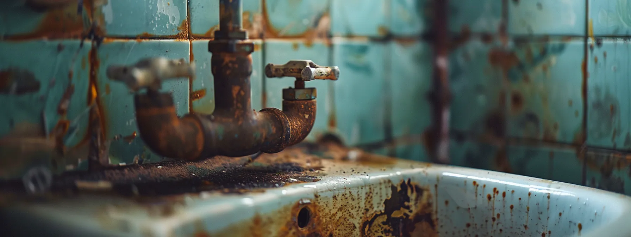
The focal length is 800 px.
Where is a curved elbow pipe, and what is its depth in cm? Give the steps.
Location: (220, 129)
Edges: (139, 129), (312, 126)
Apparent span = √((312 - 139)² + (129 - 126)²) = 173 px
Physical span ≈ 16.1 cm
Depth = focal length · physical span / apparent span = 800 · 16.1 / 173 = 74.5 cm
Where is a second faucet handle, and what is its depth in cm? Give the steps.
Location: (150, 72)
Edges: (107, 76), (194, 67)
Apparent span = √((194 - 107)² + (76 - 67)²) = 87 px
Physical span ≈ 7.4 cm
Depth = focal length · physical span / apparent span = 800 · 7.4 / 87 = 68.0 cm
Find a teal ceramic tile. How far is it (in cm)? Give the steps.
Location: (125, 99)
Edges: (117, 164), (149, 41)
Apparent span = √((149 - 117)² + (164 - 41)²) = 127 px
Physical span ≈ 12.9 cm
Depth = focal length · physical span / apparent span = 800 · 12.9 / 127 = 81.3 cm
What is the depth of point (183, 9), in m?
0.858
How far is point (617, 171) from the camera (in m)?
1.024
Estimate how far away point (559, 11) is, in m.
1.069
